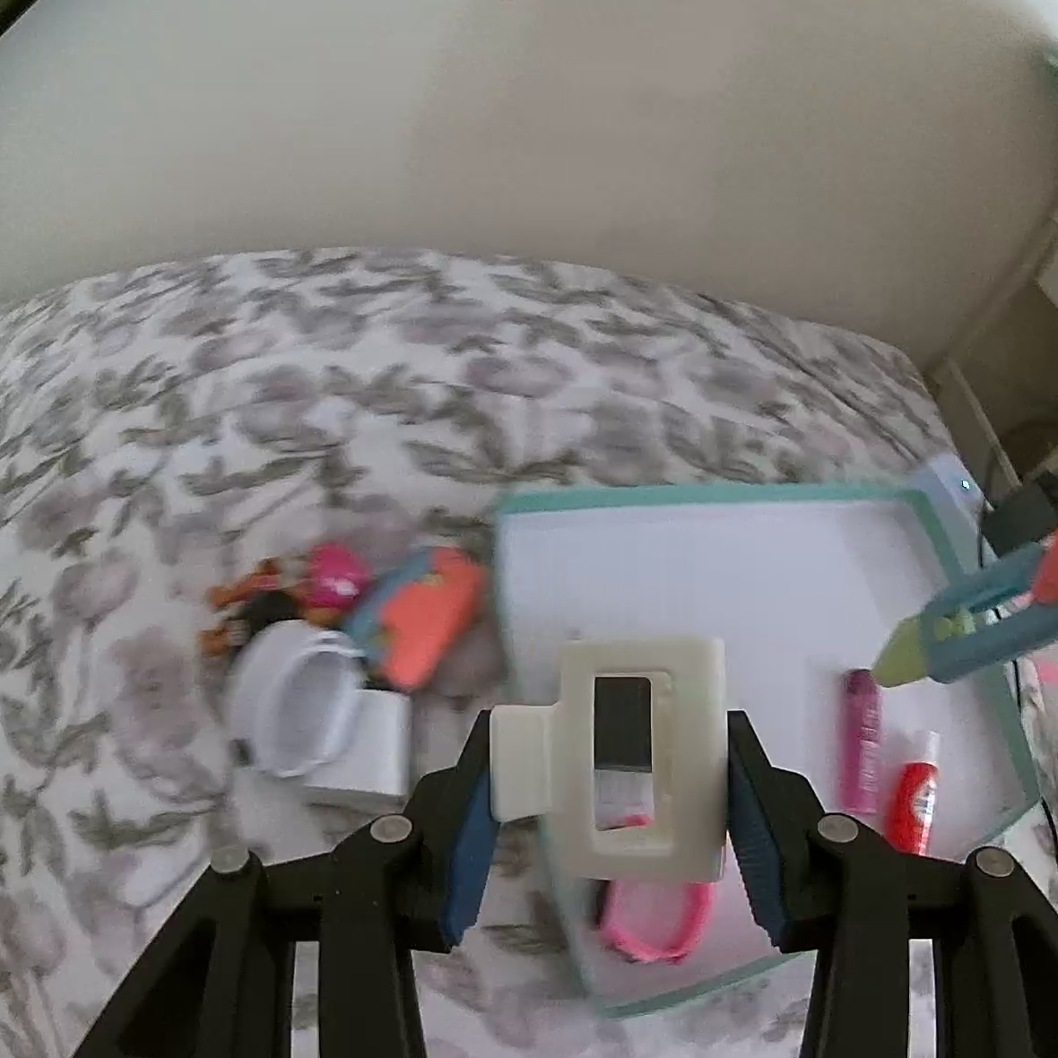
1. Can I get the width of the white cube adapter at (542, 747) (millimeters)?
Approximately 46 mm
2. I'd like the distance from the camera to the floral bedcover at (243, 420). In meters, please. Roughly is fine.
Approximately 0.27 m
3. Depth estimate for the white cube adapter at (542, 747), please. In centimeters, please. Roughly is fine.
Approximately 11 cm
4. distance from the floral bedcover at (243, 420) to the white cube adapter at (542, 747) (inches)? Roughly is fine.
Approximately 12 in
